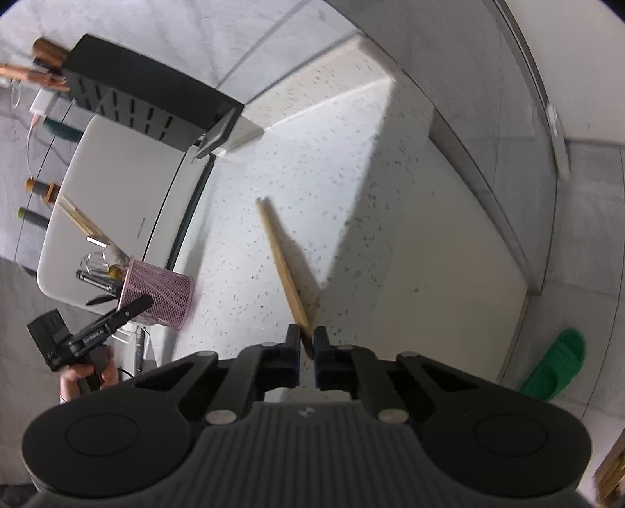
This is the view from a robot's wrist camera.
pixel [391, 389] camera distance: 6.8cm
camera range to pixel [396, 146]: 18.8cm
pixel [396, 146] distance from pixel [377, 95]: 4.7cm
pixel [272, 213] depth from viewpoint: 25.9cm
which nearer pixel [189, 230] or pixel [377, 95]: pixel [377, 95]
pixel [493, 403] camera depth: 5.5cm
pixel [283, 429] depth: 5.2cm
